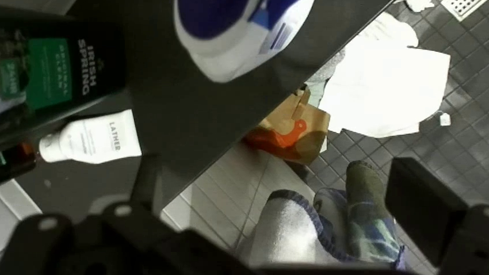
As seen in the photo, which lies farther from the camera: the small white Lather tube or the brown paper bag?
A. the small white Lather tube
B. the brown paper bag
B

The small white Lather tube length?
A. 4.0 in
B. 7.3 in
A

Find the distance between the dark shelf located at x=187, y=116 and the camera.
A. 16.0 in
B. 22.8 in
A

How wide must the gripper open to fit around the small white Lather tube?
A. 1.8 in
B. 3.7 in
C. 0.9 in
A

